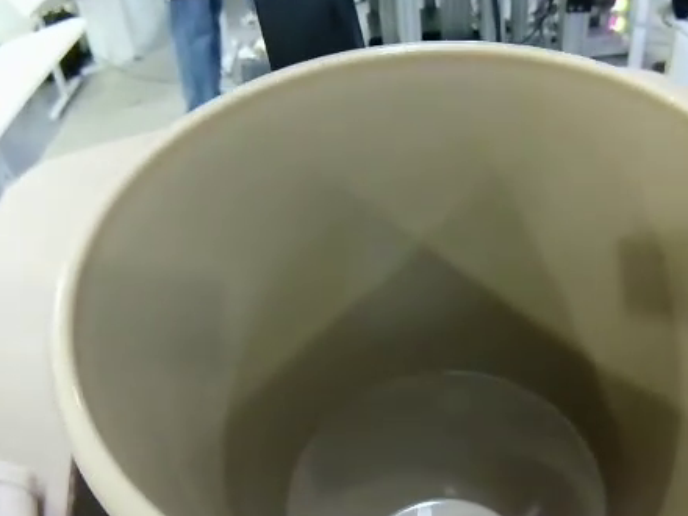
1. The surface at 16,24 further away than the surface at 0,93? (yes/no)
yes
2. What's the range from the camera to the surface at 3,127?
approx. 603 millimeters
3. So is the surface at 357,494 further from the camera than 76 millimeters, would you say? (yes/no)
yes
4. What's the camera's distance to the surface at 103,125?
approx. 2527 millimeters
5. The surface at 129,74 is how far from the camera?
approx. 2993 millimeters
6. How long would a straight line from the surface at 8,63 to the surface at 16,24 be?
approx. 2944 millimeters
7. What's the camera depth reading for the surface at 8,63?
approx. 785 millimeters
